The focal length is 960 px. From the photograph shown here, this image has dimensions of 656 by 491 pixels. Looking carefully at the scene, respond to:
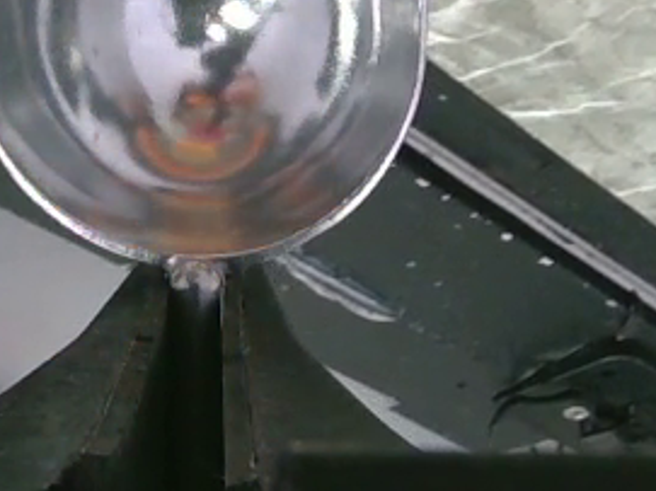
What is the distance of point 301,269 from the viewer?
1.173 ft

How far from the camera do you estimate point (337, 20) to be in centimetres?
11.7

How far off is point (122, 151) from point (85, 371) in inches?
1.36

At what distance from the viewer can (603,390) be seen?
41.4 centimetres

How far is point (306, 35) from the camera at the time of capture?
0.12 m

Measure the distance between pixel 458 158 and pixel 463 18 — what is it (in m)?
0.06

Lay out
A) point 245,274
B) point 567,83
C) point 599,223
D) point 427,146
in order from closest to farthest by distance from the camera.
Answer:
point 245,274 < point 567,83 < point 427,146 < point 599,223

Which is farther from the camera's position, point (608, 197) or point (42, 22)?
point (608, 197)

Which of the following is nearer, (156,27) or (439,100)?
(156,27)

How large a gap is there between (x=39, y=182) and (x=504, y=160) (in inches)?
8.63

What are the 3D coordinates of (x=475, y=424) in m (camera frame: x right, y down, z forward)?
(0.066, 0.080, 0.450)

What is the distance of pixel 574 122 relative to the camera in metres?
0.30

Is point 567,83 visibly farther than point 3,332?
No

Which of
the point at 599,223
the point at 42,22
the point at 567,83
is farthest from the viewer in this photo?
the point at 599,223

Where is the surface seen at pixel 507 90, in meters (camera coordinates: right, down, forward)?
(0.053, -0.046, 0.286)

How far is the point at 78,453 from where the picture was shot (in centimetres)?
7.6

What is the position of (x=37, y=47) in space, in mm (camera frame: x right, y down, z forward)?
(-36, -25, 114)

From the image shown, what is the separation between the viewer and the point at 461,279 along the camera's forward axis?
36.3 centimetres

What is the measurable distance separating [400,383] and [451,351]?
0.03 m

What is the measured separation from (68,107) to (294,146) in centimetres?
2.9

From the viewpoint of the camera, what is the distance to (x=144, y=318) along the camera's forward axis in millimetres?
114

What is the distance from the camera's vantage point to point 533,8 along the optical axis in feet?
0.86

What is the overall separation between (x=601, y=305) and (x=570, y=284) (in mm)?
20
